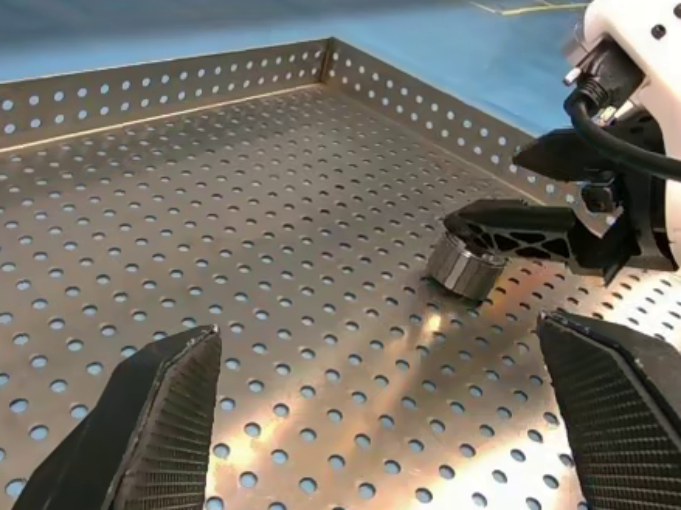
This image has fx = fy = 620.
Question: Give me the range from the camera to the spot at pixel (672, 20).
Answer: About 216 mm.

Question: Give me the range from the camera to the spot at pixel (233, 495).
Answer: About 204 mm.

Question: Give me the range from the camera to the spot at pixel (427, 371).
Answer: About 271 mm.

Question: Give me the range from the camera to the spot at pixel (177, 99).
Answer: About 390 mm.

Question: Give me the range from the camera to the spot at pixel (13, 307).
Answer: About 247 mm.

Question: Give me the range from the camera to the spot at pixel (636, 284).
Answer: About 352 mm.

